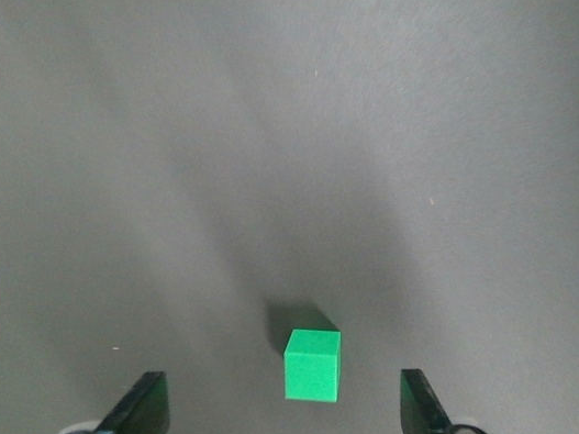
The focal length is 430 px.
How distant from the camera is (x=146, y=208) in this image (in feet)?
1.020

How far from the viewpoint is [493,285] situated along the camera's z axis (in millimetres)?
278

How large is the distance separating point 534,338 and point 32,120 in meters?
0.382

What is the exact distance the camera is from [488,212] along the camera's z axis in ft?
0.887

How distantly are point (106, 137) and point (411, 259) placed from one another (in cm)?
22.7

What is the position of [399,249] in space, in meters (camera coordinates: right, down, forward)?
(0.075, 0.023, 0.285)

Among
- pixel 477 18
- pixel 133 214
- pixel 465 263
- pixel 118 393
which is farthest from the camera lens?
pixel 118 393

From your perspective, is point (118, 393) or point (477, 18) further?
point (118, 393)

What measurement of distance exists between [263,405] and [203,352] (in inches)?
2.46

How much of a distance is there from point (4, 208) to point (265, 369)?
0.754 ft

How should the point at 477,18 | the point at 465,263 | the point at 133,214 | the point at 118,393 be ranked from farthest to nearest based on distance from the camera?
the point at 118,393 > the point at 133,214 > the point at 465,263 > the point at 477,18

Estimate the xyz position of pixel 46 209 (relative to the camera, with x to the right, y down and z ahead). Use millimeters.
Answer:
(-179, -5, 323)

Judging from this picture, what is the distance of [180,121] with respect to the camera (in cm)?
29.4

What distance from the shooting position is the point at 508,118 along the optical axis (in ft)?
0.842

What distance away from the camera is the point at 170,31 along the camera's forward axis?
11.14 inches

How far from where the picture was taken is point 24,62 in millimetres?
304

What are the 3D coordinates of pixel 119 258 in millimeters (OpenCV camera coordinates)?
(-126, 31, 322)

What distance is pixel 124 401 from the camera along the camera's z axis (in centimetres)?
12.8

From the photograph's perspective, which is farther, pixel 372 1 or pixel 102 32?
pixel 102 32

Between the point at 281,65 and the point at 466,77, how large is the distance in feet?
0.374

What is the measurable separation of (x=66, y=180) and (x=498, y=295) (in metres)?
0.315

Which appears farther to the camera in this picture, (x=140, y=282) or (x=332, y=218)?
(x=140, y=282)

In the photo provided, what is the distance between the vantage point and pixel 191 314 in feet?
1.051
